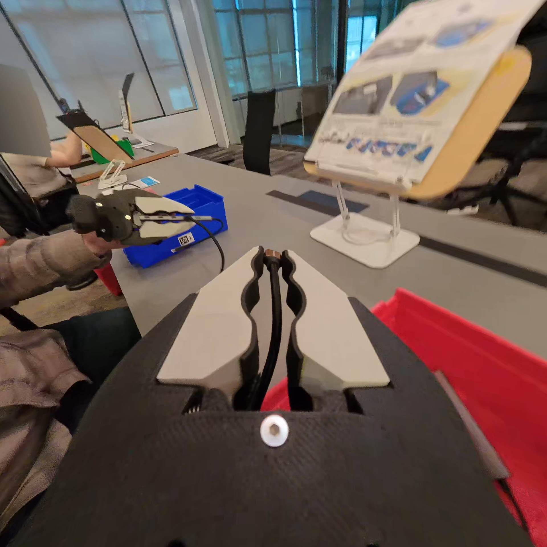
Which one is more in the foreground, the point at (435, 447) or the point at (411, 266)?
[A] the point at (435, 447)
[B] the point at (411, 266)
=> [A]
Which one is more in the foreground, the point at (62, 92) or the point at (446, 109)?
[A] the point at (446, 109)
[B] the point at (62, 92)
=> [A]
Which one is more in the foreground, the point at (224, 67) or the point at (476, 168)?
[A] the point at (476, 168)
[B] the point at (224, 67)
=> [A]
distance from camera to the point at (121, 399)?
[A] 9.0 centimeters
[B] 3.8 centimeters
[C] 5.9 centimeters
=> [C]
Estimate the true distance between the point at (224, 67) and the point at (121, 399).
[A] 1194.3 centimeters
[B] 152.9 centimeters
[C] 303.4 centimeters
[D] 602.0 centimeters
=> [D]
What's the as-the-crow-flies distance from the point at (62, 92) to the point at (476, 168)?
[A] 580.8 centimeters
[B] 274.9 centimeters
=> [A]
